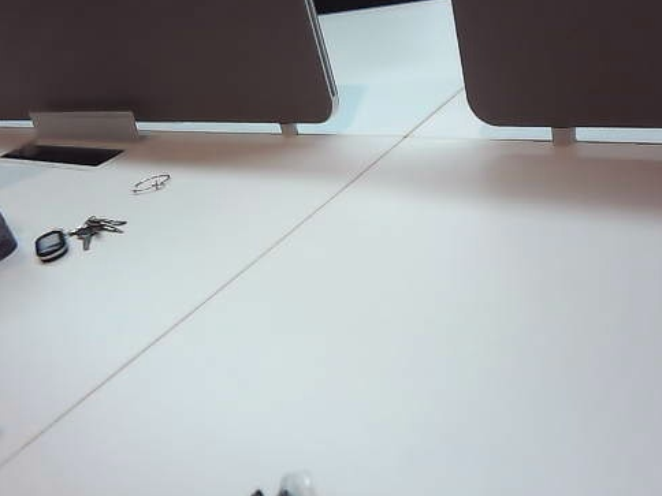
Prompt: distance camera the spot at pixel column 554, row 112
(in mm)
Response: 637 mm.

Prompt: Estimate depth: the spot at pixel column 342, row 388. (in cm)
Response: 42.8 cm.

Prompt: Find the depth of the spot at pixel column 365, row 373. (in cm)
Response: 43.4 cm.

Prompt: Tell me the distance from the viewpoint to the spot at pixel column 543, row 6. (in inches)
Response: 22.9 in.

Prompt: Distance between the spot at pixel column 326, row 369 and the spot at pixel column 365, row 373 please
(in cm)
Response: 3.2 cm.

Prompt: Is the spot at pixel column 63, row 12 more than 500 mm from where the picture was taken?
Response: Yes.

